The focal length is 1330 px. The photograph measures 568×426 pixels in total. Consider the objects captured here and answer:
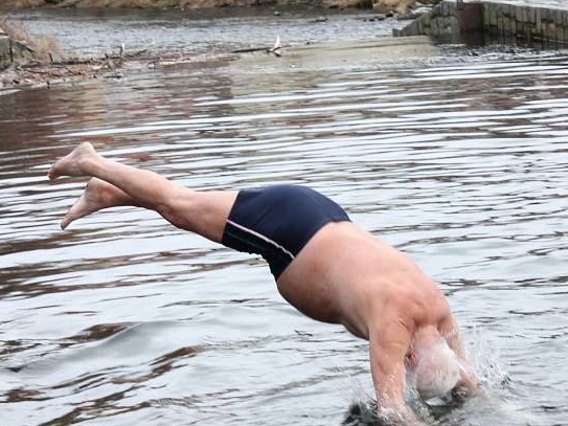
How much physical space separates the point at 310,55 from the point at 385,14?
717 inches

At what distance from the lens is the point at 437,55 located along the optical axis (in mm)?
24395

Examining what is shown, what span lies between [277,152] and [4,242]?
13.4 feet

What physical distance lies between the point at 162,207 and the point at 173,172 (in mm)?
6045

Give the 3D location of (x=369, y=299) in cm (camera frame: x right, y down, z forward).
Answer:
(34, 35, 534)

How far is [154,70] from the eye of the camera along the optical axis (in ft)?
82.1

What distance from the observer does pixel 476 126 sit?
46.5 feet

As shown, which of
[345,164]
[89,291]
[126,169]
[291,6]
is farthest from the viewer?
[291,6]

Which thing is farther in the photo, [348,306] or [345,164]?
[345,164]

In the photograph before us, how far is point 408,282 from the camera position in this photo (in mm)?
5372

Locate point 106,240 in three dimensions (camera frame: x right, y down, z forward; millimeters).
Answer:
(-1304, 200, 9786)

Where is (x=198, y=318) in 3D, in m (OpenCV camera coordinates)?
(-0.48, 0.60, 7.52)

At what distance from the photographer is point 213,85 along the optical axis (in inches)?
830

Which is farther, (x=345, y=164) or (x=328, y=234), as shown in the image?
(x=345, y=164)

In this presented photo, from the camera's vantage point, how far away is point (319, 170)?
11904mm

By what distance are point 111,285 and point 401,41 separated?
21.6 meters

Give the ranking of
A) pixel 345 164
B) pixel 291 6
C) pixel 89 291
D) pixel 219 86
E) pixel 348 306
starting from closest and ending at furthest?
pixel 348 306
pixel 89 291
pixel 345 164
pixel 219 86
pixel 291 6

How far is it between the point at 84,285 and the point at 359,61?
1617 cm

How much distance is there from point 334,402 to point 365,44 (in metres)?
23.2

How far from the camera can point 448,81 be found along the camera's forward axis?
1926 centimetres

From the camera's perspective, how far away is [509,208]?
968cm

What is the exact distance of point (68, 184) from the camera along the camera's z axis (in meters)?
12.4

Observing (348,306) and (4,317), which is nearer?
(348,306)
